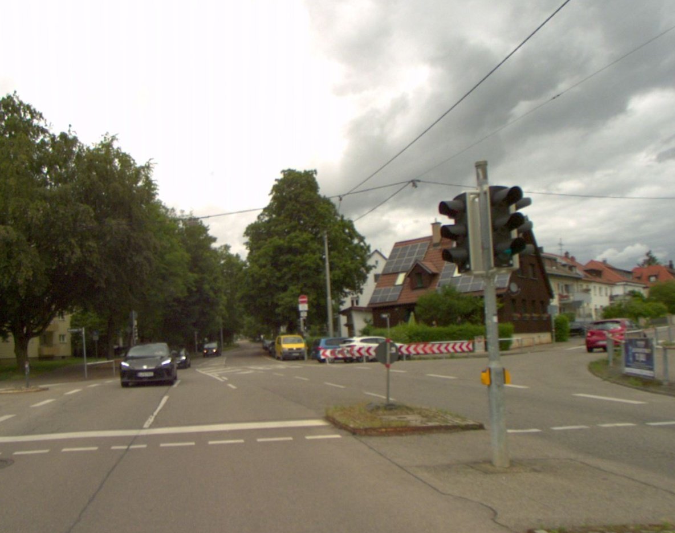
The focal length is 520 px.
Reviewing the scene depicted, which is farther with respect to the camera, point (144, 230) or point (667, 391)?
point (144, 230)

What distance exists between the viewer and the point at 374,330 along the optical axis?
4312 centimetres

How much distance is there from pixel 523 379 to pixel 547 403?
5.34 meters

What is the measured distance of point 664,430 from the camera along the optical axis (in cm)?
945

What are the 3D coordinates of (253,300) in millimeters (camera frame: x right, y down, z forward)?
(-8568, 3228, 51297)

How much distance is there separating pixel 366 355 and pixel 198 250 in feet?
106

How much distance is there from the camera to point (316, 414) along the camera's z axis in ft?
35.8

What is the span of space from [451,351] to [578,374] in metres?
13.5

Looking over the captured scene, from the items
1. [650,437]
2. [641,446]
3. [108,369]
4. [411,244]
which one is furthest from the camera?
[411,244]

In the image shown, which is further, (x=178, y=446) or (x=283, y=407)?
(x=283, y=407)

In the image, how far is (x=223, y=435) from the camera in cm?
858

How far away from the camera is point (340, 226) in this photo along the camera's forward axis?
53992 millimetres

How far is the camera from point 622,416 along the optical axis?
422 inches

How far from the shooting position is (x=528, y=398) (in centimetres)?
1330

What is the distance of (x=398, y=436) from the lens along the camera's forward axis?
8.22m

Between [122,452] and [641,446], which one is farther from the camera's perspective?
[641,446]

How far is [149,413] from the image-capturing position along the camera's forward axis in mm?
10427

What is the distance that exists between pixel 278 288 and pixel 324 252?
544 cm

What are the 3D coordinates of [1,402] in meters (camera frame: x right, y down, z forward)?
(-10.01, 3.92, 13.30)

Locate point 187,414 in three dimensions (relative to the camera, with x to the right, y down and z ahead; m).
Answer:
(-3.14, 3.06, 10.24)

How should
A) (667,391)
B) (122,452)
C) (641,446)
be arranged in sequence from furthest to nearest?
1. (667,391)
2. (641,446)
3. (122,452)

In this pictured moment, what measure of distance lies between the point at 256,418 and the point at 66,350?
53694 mm

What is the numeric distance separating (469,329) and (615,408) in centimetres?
2539
